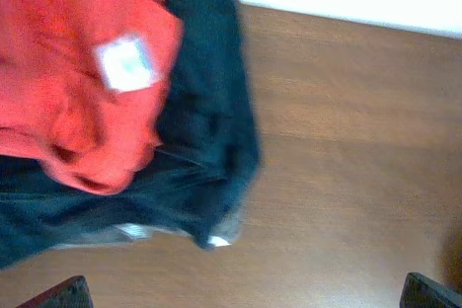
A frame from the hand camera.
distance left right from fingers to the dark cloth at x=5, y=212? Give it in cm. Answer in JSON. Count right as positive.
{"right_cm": -19.5}
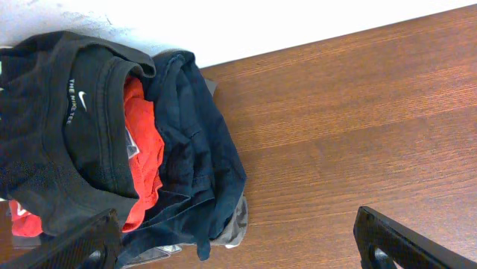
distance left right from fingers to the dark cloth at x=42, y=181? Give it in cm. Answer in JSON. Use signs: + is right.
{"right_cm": -18.0}
